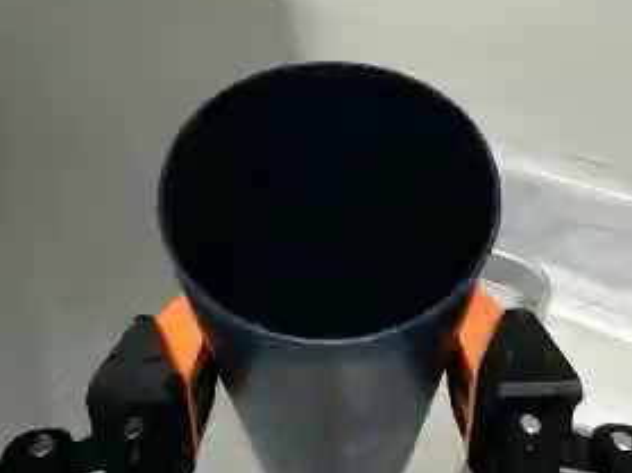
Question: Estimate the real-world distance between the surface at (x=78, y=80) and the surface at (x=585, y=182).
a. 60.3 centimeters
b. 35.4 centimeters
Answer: b

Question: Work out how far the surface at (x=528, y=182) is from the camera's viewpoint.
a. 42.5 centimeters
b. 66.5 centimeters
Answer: a

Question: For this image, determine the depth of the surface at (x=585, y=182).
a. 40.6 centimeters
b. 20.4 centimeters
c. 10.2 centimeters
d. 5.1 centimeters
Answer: a

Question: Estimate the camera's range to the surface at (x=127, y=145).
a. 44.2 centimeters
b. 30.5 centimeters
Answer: b

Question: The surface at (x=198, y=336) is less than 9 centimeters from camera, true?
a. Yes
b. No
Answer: b

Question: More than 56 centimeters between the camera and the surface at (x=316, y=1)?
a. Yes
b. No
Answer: b

